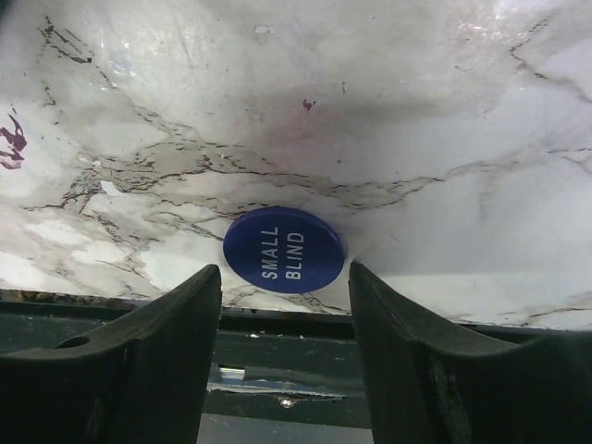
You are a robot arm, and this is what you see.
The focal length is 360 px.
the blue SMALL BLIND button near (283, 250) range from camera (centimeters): 14
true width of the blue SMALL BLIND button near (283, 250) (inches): 2
